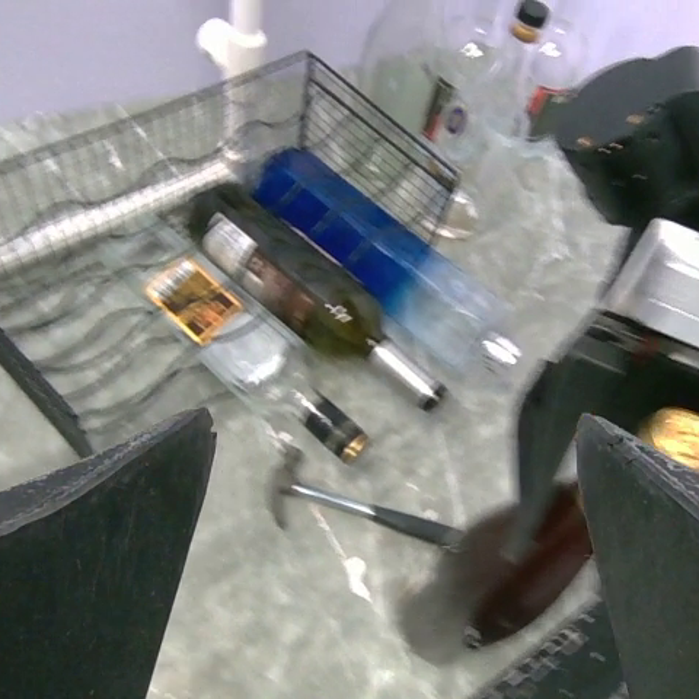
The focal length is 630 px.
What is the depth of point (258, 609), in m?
0.466
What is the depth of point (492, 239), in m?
0.739
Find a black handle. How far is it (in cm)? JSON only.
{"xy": [418, 527], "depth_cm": 52.2}
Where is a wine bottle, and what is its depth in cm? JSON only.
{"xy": [299, 283], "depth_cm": 54.0}
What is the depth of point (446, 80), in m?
0.684
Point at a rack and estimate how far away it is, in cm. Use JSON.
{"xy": [15, 229], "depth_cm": 58.6}
